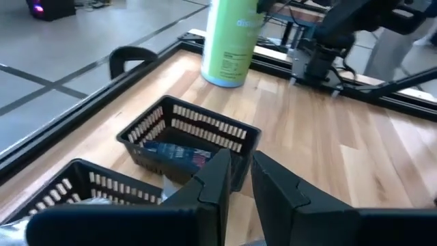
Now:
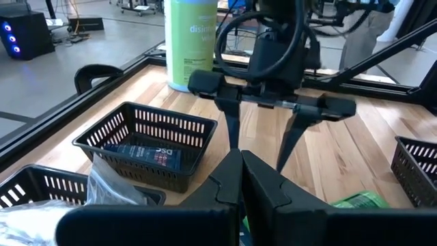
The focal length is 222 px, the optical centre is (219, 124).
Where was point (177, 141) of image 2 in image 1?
[214, 142]
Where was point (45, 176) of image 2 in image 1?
[91, 173]
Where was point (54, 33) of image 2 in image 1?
out of view
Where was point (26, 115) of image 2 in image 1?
[45, 77]
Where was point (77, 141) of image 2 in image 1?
[120, 137]
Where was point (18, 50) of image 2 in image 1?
[41, 10]
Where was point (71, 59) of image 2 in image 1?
[91, 26]
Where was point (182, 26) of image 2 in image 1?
[228, 18]
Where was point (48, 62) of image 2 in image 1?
[69, 26]
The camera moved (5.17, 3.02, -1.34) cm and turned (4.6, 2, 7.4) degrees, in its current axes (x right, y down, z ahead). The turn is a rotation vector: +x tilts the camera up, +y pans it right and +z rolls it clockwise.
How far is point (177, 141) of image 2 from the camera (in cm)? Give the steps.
Same point in image 1: (214, 142)
Lens distortion: small
With the camera's turn undone = (214, 142) rotated by (-4.6, -2, -7.4) degrees = (210, 161)
Shift in x = 210 - 177 = 33 px
Pixels from centre = 210 - 219 = -9 px
Depth = (focal length * move right - pixels from centre * move ahead) / shift = (222 * 5.17 - (-9) * (-1.34)) / 33 = (1147.74 - 12.06) / 33 = 1135.68 / 33 = 34.4 cm
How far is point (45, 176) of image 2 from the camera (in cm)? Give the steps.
Same point in image 1: (91, 173)
Lens distortion: small
With the camera's turn undone = (91, 173) rotated by (-4.6, -2, -7.4) degrees = (86, 211)
Shift in x = 86 - 45 = 41 px
Pixels from centre = 86 - 219 = -133 px
Depth = (focal length * move right - pixels from centre * move ahead) / shift = (222 * 5.17 - (-133) * (-1.34)) / 41 = (1147.74 - 178.22) / 41 = 969.52 / 41 = 23.6 cm
